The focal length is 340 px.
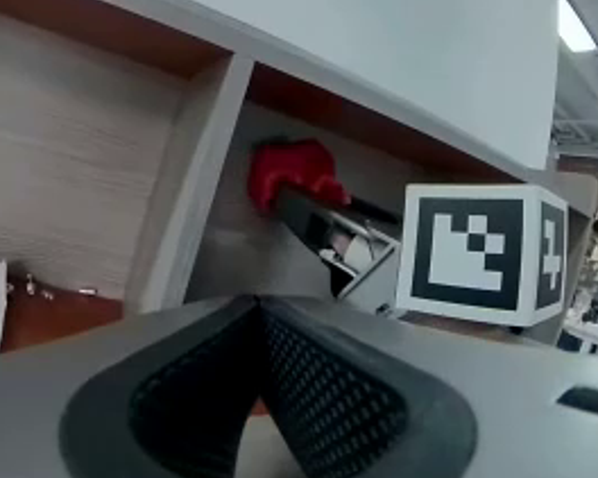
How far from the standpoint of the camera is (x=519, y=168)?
0.297 m

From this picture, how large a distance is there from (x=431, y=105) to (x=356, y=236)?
0.275m

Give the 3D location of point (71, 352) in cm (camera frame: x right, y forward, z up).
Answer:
(-5.2, 7.4, -3.0)

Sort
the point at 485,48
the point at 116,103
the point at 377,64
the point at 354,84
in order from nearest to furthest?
the point at 354,84
the point at 116,103
the point at 377,64
the point at 485,48

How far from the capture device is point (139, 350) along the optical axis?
8.0cm

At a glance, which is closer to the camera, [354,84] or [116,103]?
[354,84]

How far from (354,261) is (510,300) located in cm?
9.1

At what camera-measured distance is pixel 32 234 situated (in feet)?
0.769

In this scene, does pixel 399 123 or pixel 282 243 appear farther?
pixel 282 243

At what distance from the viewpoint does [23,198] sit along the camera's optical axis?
0.222 meters

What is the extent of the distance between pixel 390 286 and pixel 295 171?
5.22 inches

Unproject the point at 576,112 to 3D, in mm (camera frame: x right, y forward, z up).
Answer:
(3695, 3650, 1377)

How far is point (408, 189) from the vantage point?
180 millimetres

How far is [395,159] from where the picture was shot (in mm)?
389

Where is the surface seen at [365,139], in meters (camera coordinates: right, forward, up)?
(0.066, 0.317, 0.093)

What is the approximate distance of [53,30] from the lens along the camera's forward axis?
186 mm

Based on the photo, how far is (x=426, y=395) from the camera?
68mm

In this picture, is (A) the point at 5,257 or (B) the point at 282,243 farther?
(B) the point at 282,243

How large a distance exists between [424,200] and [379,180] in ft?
0.713

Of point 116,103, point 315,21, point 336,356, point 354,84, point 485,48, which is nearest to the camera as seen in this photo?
point 336,356

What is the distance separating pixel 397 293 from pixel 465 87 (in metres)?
0.378

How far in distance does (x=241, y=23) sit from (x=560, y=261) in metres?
0.296

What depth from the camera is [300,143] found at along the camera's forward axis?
29.1 cm
